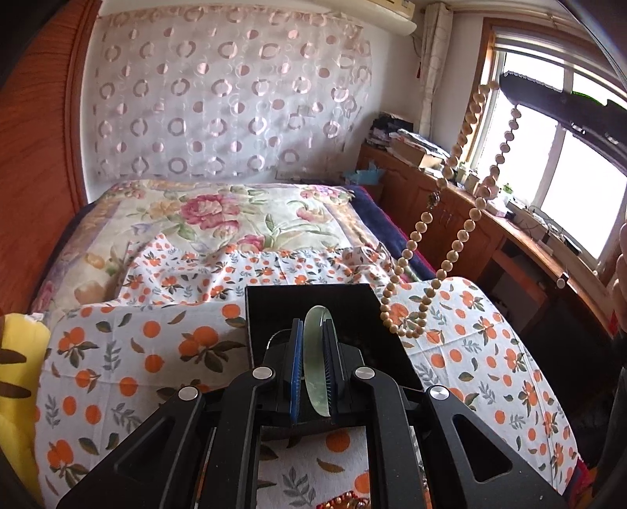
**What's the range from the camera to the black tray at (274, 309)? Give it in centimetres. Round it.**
Along the camera's viewing axis, the black tray at (274, 309) is 23 centimeters out.

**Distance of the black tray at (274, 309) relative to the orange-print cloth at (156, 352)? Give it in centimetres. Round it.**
The distance separating the orange-print cloth at (156, 352) and the black tray at (274, 309) is roughly 13 centimeters.

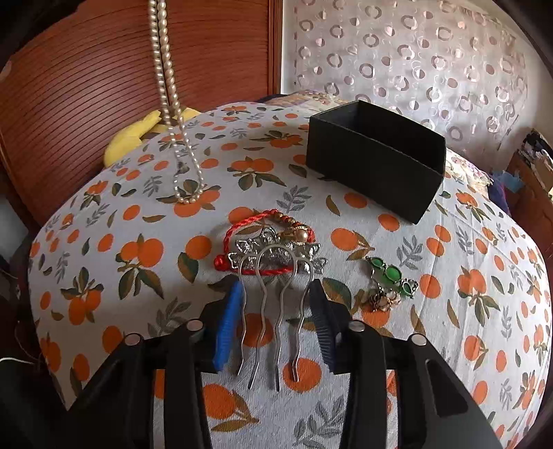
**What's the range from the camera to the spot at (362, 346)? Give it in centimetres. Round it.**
Along the camera's viewing axis, the spot at (362, 346) is 6 centimeters out.

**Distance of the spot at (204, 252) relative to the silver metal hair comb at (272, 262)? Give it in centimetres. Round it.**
The distance separating the silver metal hair comb at (272, 262) and the spot at (204, 252) is roughly 5 centimeters.

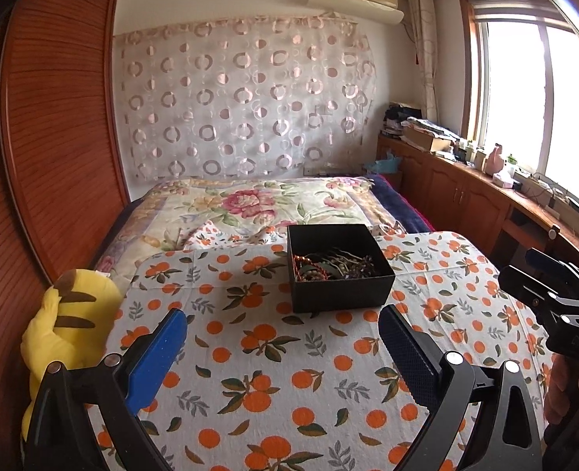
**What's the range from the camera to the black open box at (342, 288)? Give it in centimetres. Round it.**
Along the camera's viewing axis, the black open box at (342, 288) is 27 centimeters out.

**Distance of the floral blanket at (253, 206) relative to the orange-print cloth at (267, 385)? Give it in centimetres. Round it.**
The distance separating the orange-print cloth at (267, 385) and the floral blanket at (253, 206) is roughly 100 centimeters.

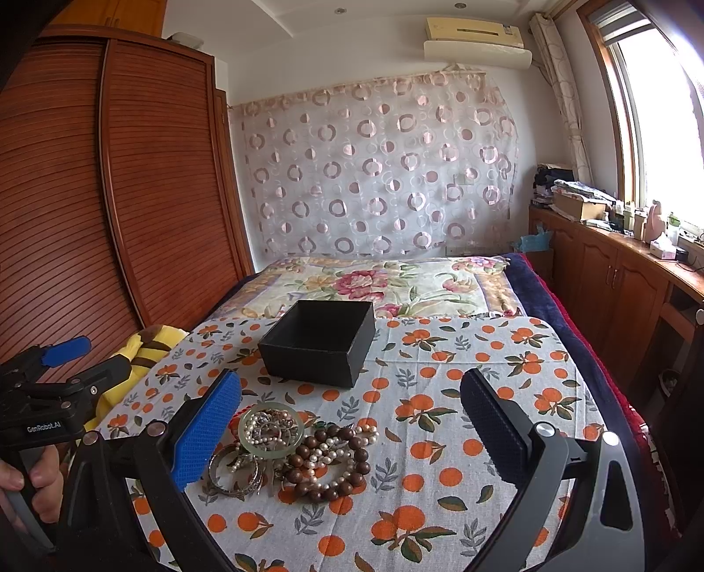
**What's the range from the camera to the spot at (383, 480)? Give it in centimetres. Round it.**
Along the camera's viewing axis, the spot at (383, 480) is 20 centimeters out.

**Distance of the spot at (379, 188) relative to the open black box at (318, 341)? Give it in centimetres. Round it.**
The distance separating the open black box at (318, 341) and the spot at (379, 188) is roughly 188 centimeters.

